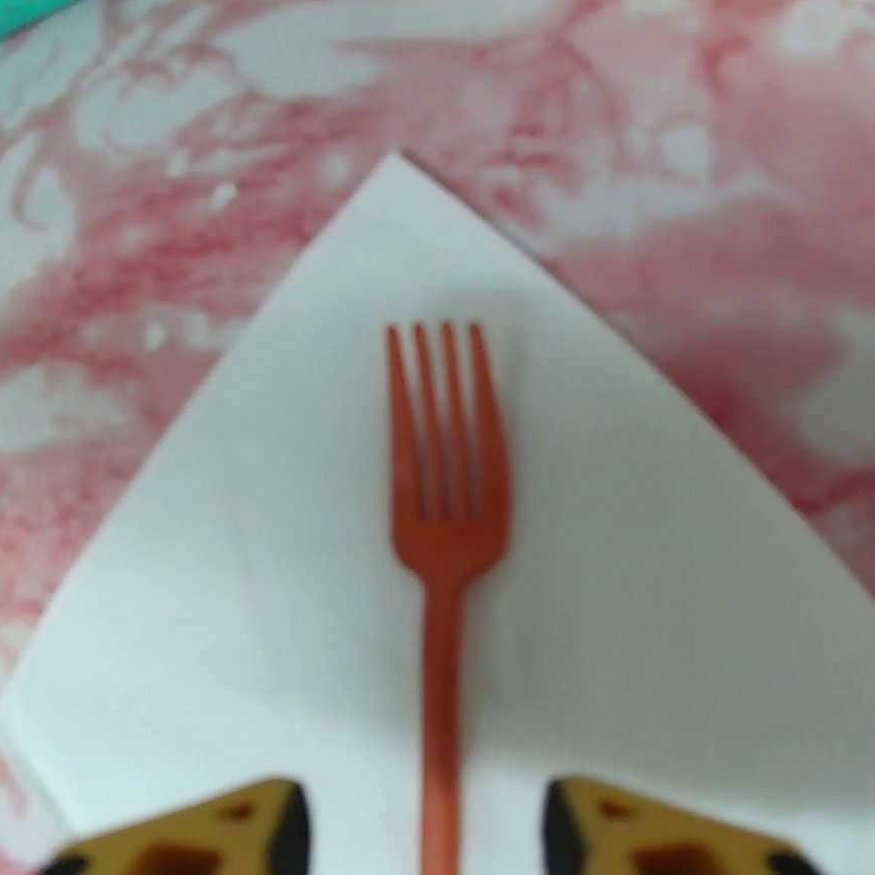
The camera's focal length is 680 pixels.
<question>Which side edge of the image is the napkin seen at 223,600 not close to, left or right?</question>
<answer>Right</answer>
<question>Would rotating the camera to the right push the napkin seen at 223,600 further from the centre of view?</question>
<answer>Yes</answer>
